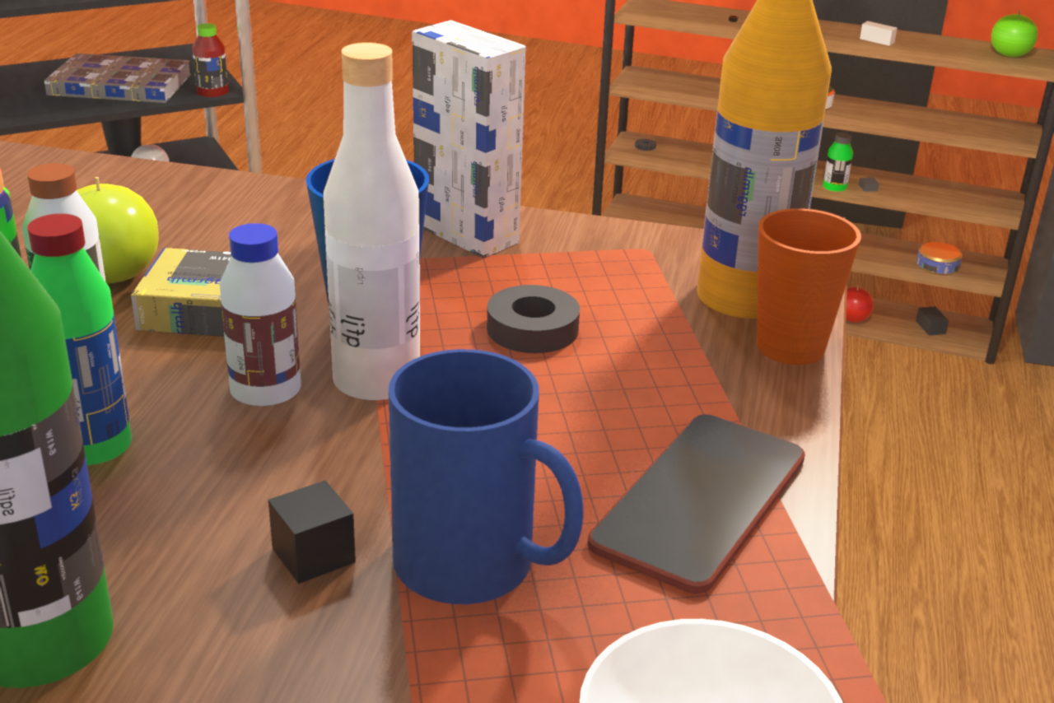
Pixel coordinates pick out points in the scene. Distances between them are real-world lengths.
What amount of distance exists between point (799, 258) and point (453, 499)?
1.099ft

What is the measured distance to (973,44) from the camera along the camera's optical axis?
251.9 cm

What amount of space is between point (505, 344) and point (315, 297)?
0.159 metres

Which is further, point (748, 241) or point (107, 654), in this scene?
point (748, 241)

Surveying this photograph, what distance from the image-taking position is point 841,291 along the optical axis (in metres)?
0.921

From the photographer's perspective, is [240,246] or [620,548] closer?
[620,548]

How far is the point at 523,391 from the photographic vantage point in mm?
718

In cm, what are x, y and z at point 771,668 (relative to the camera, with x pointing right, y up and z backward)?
(12.2, -15.8, -65.9)

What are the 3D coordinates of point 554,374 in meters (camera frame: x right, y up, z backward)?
(0.019, -0.016, -0.924)

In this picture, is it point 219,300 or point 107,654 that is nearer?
point 107,654

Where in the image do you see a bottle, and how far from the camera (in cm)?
(370, 235), 82.6 cm

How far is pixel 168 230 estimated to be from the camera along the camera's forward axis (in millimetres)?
1096

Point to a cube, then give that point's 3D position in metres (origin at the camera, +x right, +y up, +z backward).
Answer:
(312, 531), at (-0.116, -0.098, -0.719)

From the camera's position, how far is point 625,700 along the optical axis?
0.649 meters

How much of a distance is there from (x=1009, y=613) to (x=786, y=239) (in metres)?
1.306

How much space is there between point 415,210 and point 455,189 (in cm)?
22.7

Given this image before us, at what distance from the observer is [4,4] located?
6.642 ft

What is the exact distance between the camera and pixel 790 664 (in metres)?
0.654

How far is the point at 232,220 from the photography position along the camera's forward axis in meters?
1.115
